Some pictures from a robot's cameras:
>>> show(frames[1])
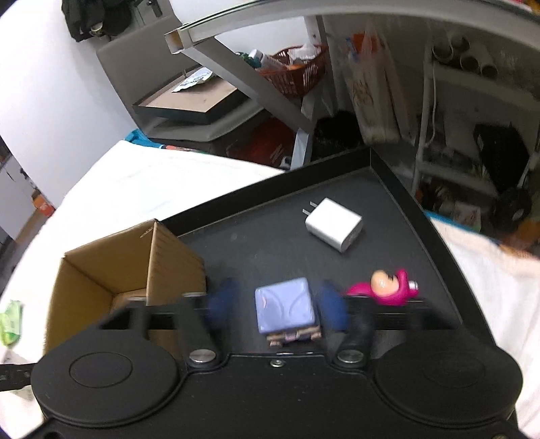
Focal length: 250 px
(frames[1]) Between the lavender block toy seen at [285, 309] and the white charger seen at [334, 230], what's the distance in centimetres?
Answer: Approximately 9.3 cm.
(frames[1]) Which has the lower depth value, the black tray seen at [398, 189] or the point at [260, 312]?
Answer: The point at [260, 312].
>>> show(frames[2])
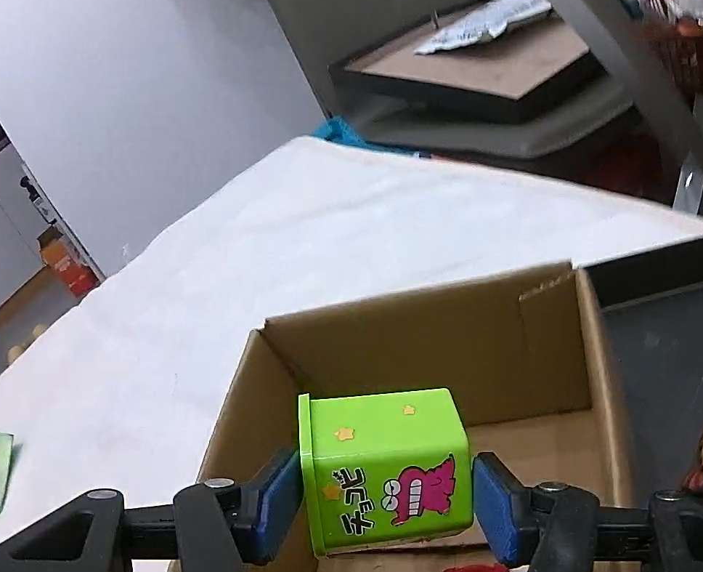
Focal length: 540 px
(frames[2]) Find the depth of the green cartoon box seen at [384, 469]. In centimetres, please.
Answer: Approximately 12.3 cm.
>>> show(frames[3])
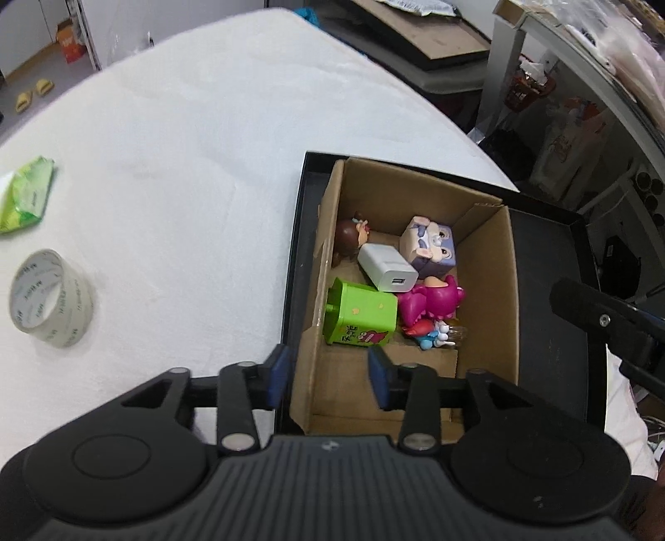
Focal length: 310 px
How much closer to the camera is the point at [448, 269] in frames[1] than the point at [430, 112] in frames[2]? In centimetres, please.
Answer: 56.3 cm.
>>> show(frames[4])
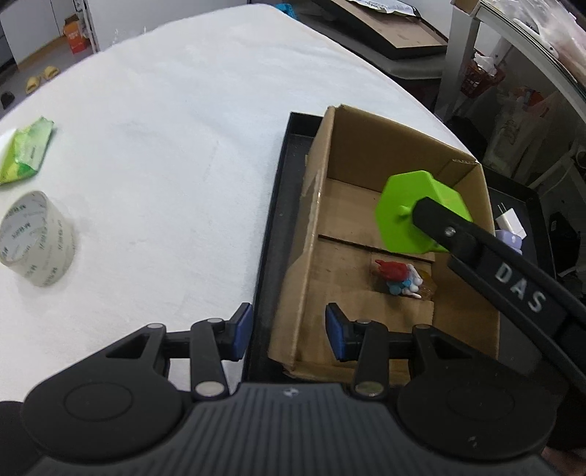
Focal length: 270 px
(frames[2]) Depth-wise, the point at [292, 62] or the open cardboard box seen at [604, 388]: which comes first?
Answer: The open cardboard box seen at [604, 388].
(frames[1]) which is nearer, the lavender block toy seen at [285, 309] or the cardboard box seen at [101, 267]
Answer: The lavender block toy.
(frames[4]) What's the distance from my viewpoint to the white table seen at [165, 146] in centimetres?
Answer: Approximately 27.9 cm.
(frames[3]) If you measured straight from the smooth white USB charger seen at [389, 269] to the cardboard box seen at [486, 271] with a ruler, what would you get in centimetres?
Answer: Approximately 9.8 cm.
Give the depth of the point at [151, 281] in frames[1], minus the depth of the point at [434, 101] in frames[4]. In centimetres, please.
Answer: -50.9 cm.
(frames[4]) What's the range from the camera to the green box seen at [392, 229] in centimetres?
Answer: Approximately 16.7 cm.
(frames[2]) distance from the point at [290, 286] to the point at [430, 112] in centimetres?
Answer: Approximately 40.2 cm.
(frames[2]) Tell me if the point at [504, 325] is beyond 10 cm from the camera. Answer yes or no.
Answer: Yes.
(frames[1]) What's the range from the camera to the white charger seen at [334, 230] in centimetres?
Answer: Approximately 23.3 cm.
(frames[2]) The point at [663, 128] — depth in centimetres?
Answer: Approximately 53.5 cm.
